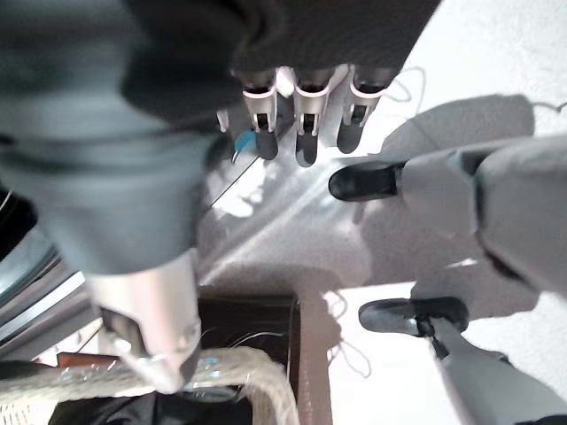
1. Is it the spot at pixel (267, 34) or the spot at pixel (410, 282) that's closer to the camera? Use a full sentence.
Between the spot at pixel (267, 34) and the spot at pixel (410, 282), the one closer to the camera is the spot at pixel (267, 34).
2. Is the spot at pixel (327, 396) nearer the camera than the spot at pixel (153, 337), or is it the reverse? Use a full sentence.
Looking at the spot at pixel (327, 396) and the spot at pixel (153, 337), the camera sits closer to the spot at pixel (153, 337).
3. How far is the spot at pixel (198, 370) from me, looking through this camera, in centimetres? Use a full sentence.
The estimated depth of the spot at pixel (198, 370) from the camera is 24.5 centimeters.
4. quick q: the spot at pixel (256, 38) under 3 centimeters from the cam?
no
